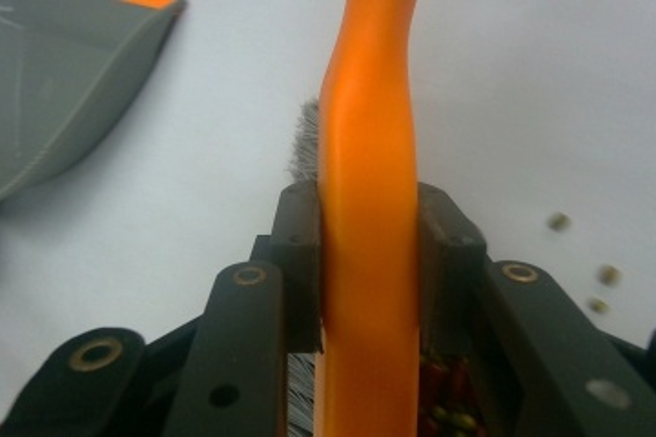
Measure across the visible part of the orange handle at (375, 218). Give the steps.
Actual size ~ 1.9 cm
Edge pixels: (322, 217), (417, 219)
Apparent size = sqrt((417 - 322)**2 + (219 - 217)**2) = 95 px
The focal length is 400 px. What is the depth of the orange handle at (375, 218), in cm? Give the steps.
Distance from the camera = focal length * actual size / apparent size = 400 * 1.9 / 95 = 8.0 cm
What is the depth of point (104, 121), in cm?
19.6
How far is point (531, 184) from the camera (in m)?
0.125
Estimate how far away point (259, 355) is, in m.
0.053
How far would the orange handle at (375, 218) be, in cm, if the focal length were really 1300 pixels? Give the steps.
Distance from the camera = focal length * actual size / apparent size = 1300 * 1.9 / 95 = 26.0 cm
